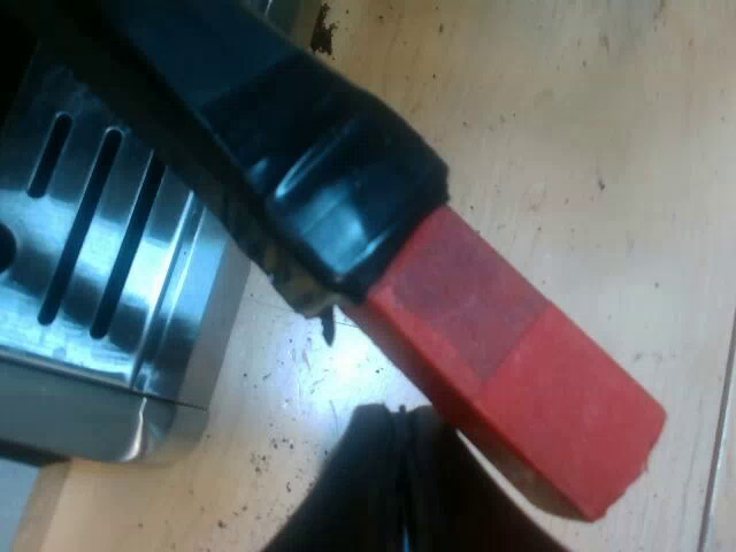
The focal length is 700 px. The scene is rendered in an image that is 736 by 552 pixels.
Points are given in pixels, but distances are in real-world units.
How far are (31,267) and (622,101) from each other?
0.902ft

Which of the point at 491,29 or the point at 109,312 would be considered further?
the point at 491,29

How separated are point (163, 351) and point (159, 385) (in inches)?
0.42

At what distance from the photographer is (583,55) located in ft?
1.131

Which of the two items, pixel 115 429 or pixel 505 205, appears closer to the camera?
pixel 115 429

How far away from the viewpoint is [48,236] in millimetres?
216

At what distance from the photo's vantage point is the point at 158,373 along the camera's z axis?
0.218 metres

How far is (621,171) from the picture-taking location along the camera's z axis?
1.108 feet

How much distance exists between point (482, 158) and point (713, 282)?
0.128m

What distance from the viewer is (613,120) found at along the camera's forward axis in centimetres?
34.2

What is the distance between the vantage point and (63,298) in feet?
0.701

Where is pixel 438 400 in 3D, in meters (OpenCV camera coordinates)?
(0.010, 0.017, 0.110)

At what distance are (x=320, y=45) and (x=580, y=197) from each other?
139mm

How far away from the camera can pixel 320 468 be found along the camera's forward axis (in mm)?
280

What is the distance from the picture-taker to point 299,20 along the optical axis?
268 mm

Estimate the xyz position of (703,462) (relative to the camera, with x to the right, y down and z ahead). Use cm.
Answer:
(14.8, 7.7, 32.0)

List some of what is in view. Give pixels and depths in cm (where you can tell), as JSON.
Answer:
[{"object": "wooden table", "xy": [598, 127], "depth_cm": 33.9}, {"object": "red block", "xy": [519, 368]}]

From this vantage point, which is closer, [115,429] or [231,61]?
[231,61]
